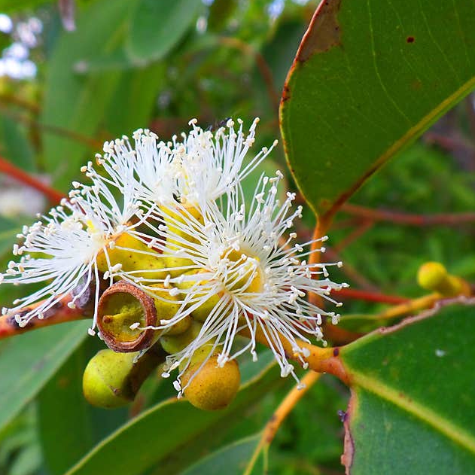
If you measured from the camera, how much farther would the branch seen at (433,217) be than the flower cluster seen at (183,248)? Answer in cm. Leave out the unit.
11
Estimate the true distance between the flower cluster seen at (183,248) and the large green leaf seen at (169,435). Answer in cm. Leave out the unit.
4
What's the range from the camera to the large green leaf seen at (169,435)? Answer in cm. Leave out the unit.
14
Please report the distance between the lens and the white eucalyptus flower seen at (241,275). Answer in cm. Leave out the unit.
11
Less than 20 centimetres from the camera: is that where the point at (416,424) is? Answer yes or no.
yes
What's the z-distance of the point at (266,245) from the camera? Answer in cm. Leave out the unit.
11
please estimate depth for the point at (182,221)
Answer in cm. Leave out the unit.
11
